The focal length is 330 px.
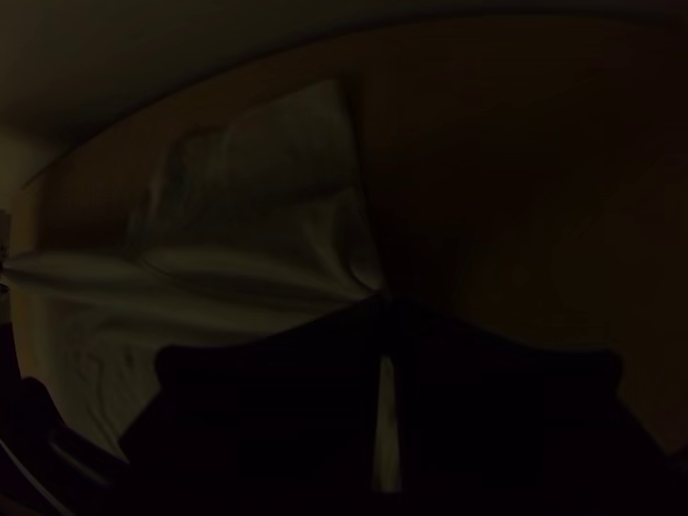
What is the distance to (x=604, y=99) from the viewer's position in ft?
0.457

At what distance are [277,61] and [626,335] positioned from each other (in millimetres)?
304

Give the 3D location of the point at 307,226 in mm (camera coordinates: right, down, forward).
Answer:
(-18, -15, 162)

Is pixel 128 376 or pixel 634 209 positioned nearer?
pixel 634 209

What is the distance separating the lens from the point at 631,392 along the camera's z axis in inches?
5.10

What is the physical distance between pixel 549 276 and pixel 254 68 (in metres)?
0.254

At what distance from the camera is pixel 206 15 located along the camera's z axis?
7.55 inches

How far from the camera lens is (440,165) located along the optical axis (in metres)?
0.173

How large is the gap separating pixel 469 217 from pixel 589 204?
2.85 inches

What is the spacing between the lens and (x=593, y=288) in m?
0.143

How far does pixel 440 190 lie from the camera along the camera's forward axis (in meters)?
0.173

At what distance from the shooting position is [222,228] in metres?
0.180

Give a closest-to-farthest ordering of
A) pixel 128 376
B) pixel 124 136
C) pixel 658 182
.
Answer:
1. pixel 658 182
2. pixel 128 376
3. pixel 124 136

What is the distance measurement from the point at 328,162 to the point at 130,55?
24.3 centimetres

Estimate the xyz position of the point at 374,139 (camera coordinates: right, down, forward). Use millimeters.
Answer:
(17, -71, 187)

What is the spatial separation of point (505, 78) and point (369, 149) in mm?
97

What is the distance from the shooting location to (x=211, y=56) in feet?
0.800

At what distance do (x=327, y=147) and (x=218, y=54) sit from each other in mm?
175

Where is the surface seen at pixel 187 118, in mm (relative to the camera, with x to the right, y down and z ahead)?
(-138, -113, 241)

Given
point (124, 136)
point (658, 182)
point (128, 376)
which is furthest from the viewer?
point (124, 136)

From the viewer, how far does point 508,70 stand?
0.161 m

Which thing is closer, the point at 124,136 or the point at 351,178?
the point at 351,178
